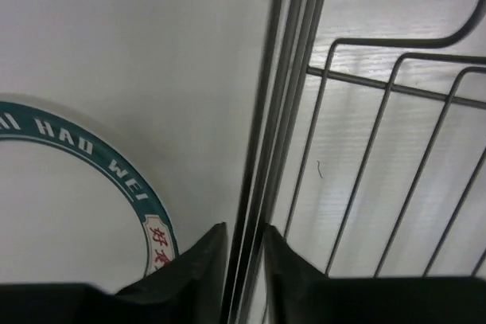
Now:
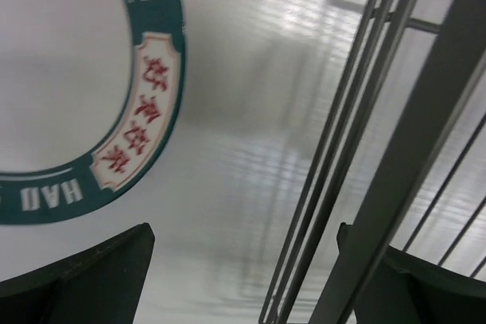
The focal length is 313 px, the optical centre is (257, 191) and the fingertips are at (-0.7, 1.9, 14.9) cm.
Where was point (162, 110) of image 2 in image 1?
[169, 257]
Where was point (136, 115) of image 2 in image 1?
[156, 262]
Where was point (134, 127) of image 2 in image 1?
[157, 269]
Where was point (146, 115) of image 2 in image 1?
[162, 261]
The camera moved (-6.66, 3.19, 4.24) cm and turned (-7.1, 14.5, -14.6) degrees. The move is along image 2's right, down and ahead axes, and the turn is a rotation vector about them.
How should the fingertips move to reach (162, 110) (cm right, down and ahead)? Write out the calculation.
In image 1: (169, 257)
Lens distortion: small
Corrected for the turn = (169, 257) rotated by (7.1, -14.5, 14.6) degrees = (67, 186)
Parallax in x = 67 - 162 = -95 px
Pixels from centre = 67 - 257 = -190 px
Depth = (focal length × move right - pixels from centre × move ahead) / parallax = (313 × (-6.66) - (-190) × 4.24) / (-95) = (-2084.58 - (-805.6)) / (-95) = -1278.98 / (-95) = 13.5 cm
Right of the camera = (x - centre x) × depth / focal length = (162 - 257) × 13.5 / 313 = -4.1 cm
Down from the camera = (y - centre y) × depth / focal length = (110 - 191) × 13.5 / 313 = -3.5 cm
Offset = (right, down, depth) - fingertips = (-4.1, -3.5, 13.5) - (-0.7, 1.9, 14.9) = (-3.4, -5.4, -1.4) cm
Between the fingers? no
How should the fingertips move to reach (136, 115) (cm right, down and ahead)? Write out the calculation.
In image 1: (156, 262)
Lens distortion: small
Corrected for the turn = (156, 262) rotated by (7.1, -14.5, 14.6) degrees = (50, 187)
Parallax in x = 50 - 136 = -86 px
Pixels from centre = 50 - 257 = -207 px
Depth = (focal length × move right - pixels from centre × move ahead) / parallax = (313 × (-6.66) - (-207) × 4.24) / (-86) = (-2084.58 - (-877.68)) / (-86) = -1206.9 / (-86) = 14.0 cm
Right of the camera = (x - centre x) × depth / focal length = (136 - 257) × 14.0 / 313 = -5.4 cm
Down from the camera = (y - centre y) × depth / focal length = (115 - 191) × 14.0 / 313 = -3.4 cm
Offset = (right, down, depth) - fingertips = (-5.4, -3.4, 14.0) - (-0.7, 1.9, 14.9) = (-4.7, -5.3, -0.9) cm
Between the fingers? no
